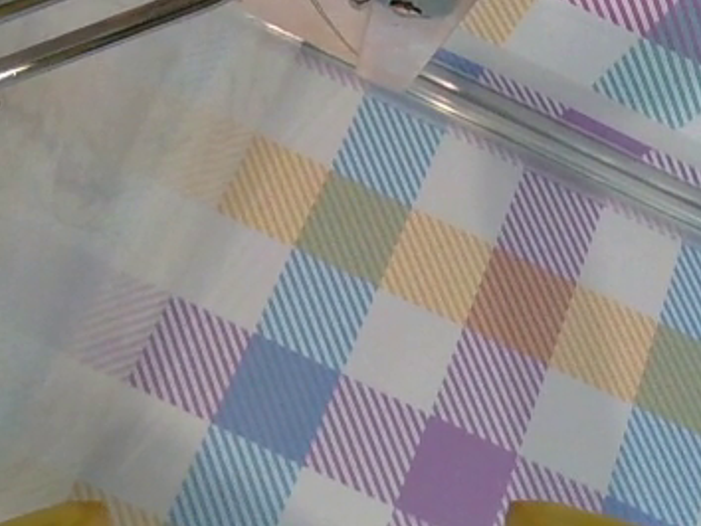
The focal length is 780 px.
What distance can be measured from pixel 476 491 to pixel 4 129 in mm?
605

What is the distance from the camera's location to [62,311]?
316 millimetres

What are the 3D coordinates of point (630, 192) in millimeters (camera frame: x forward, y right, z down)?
(787, 276, -70)

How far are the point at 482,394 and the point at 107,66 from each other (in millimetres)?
560

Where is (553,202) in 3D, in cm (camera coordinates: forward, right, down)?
(79.1, 20.2, -6.1)

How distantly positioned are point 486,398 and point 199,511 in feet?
0.907

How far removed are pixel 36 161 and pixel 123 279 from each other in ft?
0.679

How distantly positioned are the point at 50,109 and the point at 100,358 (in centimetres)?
27.5

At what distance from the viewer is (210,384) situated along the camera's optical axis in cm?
68.2

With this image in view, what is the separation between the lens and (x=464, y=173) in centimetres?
78.2

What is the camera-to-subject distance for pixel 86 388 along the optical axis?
45.4 cm

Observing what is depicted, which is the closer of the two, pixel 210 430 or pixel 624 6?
pixel 624 6

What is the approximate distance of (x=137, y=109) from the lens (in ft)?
0.951

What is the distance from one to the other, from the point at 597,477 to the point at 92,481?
45.0cm

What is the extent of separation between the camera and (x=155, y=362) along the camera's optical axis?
0.677 meters

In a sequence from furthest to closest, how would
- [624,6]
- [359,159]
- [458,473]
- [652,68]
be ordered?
[359,159], [458,473], [652,68], [624,6]

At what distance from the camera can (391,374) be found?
0.716 meters

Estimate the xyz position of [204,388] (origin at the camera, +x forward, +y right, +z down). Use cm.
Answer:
(68.0, -12.9, 11.1)

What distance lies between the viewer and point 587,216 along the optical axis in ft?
2.605

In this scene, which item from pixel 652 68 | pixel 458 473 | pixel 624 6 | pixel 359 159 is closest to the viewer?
pixel 624 6

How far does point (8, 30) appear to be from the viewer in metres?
0.162

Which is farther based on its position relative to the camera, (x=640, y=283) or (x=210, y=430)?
(x=640, y=283)

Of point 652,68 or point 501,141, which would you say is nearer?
point 652,68
